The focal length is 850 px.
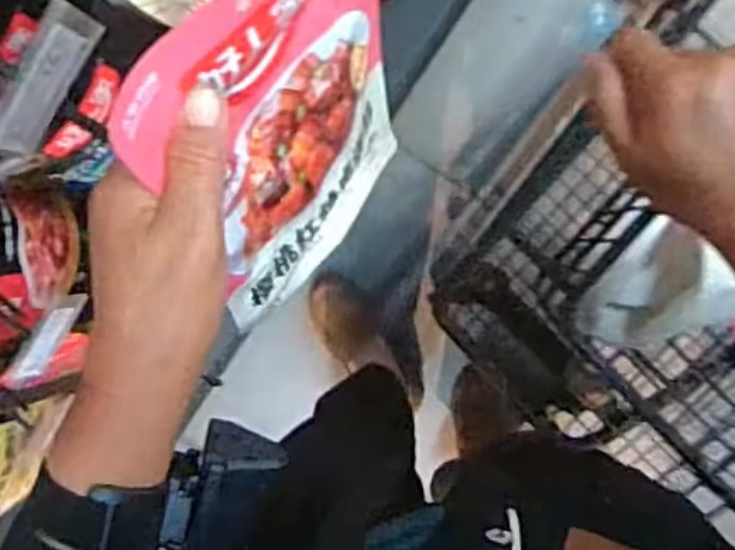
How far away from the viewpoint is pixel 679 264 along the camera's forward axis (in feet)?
2.089

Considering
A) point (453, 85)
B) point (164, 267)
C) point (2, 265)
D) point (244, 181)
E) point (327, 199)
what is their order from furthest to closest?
1. point (453, 85)
2. point (2, 265)
3. point (327, 199)
4. point (244, 181)
5. point (164, 267)

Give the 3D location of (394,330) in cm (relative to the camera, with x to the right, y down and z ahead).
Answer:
(4.0, 8.6, 134.8)

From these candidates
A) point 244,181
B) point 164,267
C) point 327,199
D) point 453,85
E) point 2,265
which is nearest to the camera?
point 164,267

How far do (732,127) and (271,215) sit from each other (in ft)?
0.761

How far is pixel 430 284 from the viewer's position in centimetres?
135.2

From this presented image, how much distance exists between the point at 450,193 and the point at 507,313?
0.247m

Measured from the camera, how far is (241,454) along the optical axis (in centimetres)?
37.5

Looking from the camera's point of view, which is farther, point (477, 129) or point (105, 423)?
point (477, 129)

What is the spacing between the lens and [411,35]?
119.9 cm

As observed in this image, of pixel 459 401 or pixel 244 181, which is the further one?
pixel 459 401

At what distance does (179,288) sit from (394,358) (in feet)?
3.375

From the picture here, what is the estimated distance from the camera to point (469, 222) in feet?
4.424

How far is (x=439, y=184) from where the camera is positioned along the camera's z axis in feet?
4.410

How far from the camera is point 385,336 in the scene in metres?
1.346

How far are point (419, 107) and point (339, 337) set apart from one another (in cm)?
37.8

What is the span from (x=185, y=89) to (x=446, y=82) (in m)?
1.023

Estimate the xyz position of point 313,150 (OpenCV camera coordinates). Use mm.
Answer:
(-28, -65, 444)

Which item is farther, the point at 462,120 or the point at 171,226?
the point at 462,120

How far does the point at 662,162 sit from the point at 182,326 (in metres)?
0.264

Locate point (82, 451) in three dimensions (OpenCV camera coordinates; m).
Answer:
(-0.116, 0.072, 0.343)

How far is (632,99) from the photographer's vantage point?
1.495 ft

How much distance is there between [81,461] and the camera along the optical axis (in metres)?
0.343
